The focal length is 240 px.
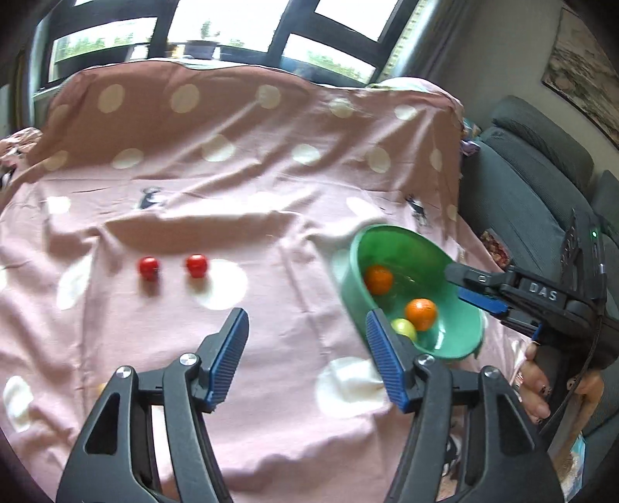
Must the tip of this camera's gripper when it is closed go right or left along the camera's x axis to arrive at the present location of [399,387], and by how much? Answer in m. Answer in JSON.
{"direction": "right", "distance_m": 0.031}

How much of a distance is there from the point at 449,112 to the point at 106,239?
2.823 feet

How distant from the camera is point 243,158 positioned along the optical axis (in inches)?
16.72

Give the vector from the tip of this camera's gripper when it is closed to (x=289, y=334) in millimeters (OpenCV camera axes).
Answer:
(-21, 50, 107)

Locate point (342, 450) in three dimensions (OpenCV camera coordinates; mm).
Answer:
(27, 162, 144)

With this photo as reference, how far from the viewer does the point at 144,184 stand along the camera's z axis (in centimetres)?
31.7

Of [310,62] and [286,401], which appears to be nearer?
[286,401]

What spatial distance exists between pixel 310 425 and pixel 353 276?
0.493ft

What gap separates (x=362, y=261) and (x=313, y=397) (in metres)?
0.198

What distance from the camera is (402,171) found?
56.7 cm

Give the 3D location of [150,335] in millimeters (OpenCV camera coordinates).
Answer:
(-158, 82, 186)

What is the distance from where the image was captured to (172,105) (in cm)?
37.4

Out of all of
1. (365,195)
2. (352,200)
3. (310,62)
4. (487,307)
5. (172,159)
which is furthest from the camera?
(310,62)

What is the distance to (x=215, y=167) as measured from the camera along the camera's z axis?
15.48 inches

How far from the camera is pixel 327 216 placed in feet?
1.351

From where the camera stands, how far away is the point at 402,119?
22.03 inches

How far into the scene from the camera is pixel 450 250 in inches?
20.37

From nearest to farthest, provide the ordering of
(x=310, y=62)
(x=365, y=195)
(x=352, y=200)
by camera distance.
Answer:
1. (x=352, y=200)
2. (x=365, y=195)
3. (x=310, y=62)

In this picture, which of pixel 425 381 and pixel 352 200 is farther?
pixel 352 200

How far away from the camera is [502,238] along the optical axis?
560 millimetres

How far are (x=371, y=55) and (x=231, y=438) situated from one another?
159.3 centimetres

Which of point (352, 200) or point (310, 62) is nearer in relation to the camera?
point (352, 200)

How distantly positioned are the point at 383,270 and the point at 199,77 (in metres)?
0.541

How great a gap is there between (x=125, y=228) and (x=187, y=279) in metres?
0.108

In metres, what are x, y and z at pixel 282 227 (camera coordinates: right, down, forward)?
(-0.038, -0.035, 0.325)

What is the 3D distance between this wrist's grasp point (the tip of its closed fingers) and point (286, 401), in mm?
121

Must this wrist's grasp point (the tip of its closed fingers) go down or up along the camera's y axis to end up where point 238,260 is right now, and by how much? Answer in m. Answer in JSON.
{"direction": "up", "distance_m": 0.026}
